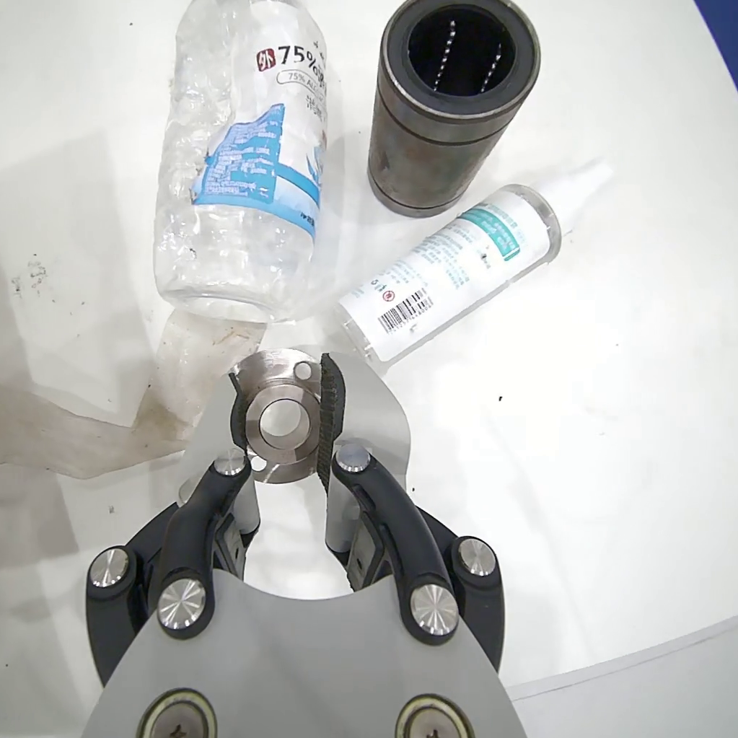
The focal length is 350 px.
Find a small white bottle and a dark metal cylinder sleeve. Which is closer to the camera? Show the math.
Small white bottle: at (457, 275), depth: about 13.5 cm
Dark metal cylinder sleeve: at (449, 108), depth: about 10.3 cm
Depths: 10.3 < 13.5
Closer: dark metal cylinder sleeve
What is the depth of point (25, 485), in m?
0.193
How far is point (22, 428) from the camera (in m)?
0.187
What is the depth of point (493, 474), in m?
0.171
